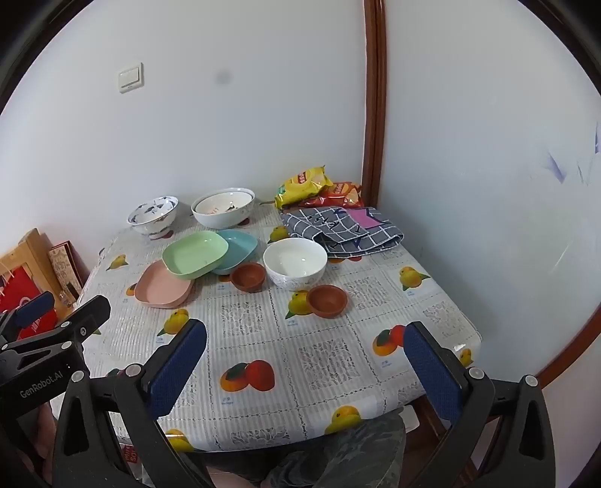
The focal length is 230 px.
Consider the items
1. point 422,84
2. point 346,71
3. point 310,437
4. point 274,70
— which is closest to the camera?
point 310,437

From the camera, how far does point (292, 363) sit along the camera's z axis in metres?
0.325

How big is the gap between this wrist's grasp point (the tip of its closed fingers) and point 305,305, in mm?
295

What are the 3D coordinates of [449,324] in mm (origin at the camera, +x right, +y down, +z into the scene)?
(276, 131, 367)

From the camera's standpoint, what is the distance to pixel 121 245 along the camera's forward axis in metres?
0.572

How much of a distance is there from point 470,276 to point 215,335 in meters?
0.586

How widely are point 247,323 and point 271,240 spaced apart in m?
0.262

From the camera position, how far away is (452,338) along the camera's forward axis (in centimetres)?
34.2

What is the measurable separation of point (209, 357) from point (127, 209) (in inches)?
26.14

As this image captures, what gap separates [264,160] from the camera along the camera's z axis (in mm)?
717

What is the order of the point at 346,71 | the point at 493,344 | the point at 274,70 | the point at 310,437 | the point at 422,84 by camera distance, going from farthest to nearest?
the point at 346,71, the point at 274,70, the point at 422,84, the point at 493,344, the point at 310,437

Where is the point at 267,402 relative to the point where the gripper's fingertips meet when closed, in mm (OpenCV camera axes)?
(-54, 168, 143)

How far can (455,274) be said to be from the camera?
1.717ft

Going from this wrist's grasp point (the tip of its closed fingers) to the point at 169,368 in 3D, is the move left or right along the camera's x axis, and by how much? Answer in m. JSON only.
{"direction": "left", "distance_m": 0.052}

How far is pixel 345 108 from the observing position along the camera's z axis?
2.217ft

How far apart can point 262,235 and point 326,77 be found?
0.565 metres

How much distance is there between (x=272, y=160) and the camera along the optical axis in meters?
0.725

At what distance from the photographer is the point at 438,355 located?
0.254ft

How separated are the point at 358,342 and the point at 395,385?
9.5cm

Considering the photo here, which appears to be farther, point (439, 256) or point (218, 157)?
point (218, 157)

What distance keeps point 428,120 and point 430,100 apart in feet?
0.201

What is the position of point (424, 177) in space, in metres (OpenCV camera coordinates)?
(0.344, -0.227, 0.578)

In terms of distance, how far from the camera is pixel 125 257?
52.3cm

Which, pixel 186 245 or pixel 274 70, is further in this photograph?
pixel 274 70

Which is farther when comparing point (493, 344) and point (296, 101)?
point (296, 101)

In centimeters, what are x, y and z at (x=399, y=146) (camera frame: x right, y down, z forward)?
(30.6, -35.6, 64.9)

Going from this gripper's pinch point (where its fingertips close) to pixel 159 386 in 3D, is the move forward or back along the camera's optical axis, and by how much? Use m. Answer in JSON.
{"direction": "back", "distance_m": 0.069}
